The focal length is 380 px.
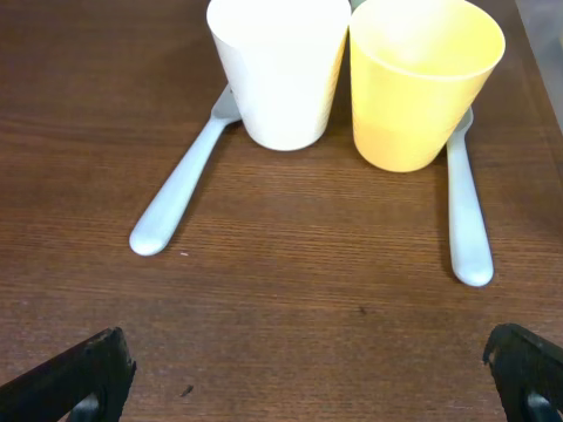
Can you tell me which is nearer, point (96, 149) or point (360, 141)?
point (360, 141)

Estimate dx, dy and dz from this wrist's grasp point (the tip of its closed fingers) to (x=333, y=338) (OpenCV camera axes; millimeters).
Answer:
(19, 30, 94)

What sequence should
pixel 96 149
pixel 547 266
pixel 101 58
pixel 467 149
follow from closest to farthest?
pixel 547 266 → pixel 467 149 → pixel 96 149 → pixel 101 58

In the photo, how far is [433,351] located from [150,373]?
0.450 ft

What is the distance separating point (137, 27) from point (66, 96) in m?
0.097

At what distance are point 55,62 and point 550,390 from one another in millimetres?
385

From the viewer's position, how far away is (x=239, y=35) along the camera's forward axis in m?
0.214

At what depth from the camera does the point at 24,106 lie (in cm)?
30.1

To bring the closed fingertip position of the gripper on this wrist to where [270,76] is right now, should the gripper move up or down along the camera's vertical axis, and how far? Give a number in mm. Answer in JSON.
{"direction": "up", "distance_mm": 103}

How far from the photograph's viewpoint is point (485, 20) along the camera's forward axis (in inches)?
7.34

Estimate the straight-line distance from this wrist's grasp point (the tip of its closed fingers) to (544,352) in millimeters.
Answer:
51

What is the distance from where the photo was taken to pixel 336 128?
0.267 meters

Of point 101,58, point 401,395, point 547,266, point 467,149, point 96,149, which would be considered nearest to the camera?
point 401,395

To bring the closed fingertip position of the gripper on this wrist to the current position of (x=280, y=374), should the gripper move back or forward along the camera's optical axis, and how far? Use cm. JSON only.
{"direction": "forward", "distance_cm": 8.7}

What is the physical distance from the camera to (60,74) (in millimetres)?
319

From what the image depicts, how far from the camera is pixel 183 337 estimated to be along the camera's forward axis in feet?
0.640

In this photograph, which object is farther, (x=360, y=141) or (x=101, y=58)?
(x=101, y=58)

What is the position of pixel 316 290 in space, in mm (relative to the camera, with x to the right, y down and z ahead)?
(19, 42, 203)

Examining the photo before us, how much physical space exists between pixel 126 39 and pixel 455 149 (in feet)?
0.948

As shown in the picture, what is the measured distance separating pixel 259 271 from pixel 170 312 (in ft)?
0.165

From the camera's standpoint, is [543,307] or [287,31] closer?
[543,307]

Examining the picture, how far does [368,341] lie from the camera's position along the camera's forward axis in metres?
0.186

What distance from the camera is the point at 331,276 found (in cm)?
20.7

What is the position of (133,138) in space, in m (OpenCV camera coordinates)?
(-0.102, -0.050, 0.274)

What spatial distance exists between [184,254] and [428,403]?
0.483 ft

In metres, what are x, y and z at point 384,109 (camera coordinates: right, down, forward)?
(0.054, -0.053, 0.194)

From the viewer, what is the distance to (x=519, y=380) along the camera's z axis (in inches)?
3.15
